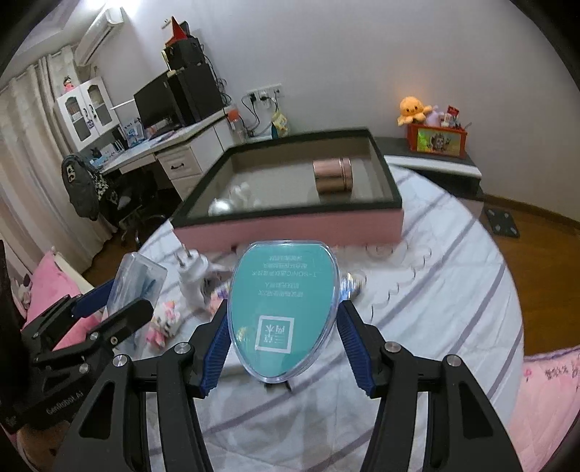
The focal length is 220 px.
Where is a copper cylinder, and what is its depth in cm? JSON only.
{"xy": [334, 176], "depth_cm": 28.2}
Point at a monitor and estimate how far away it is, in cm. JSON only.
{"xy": [160, 102], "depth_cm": 118.0}
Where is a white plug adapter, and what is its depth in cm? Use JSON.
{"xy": [192, 276], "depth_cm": 20.7}
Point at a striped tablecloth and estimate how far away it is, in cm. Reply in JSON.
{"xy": [435, 301], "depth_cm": 16.8}
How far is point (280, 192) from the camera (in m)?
0.338
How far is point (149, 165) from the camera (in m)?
1.786
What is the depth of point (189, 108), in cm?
102.7
